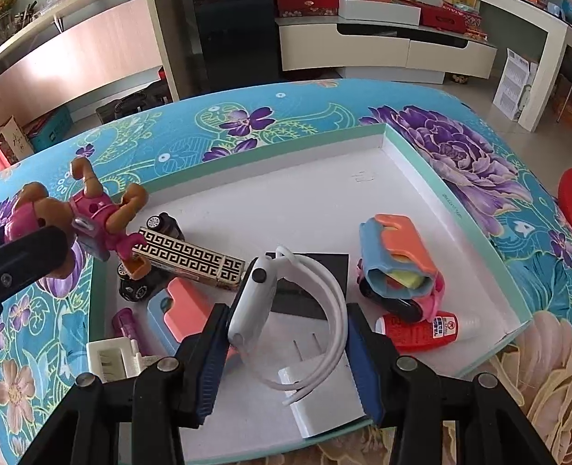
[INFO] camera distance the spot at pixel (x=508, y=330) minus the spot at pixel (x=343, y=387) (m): 0.023
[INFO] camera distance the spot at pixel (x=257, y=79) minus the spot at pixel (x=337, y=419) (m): 1.037
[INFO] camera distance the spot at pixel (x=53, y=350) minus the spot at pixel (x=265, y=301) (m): 0.067
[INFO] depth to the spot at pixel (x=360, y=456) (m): 0.126
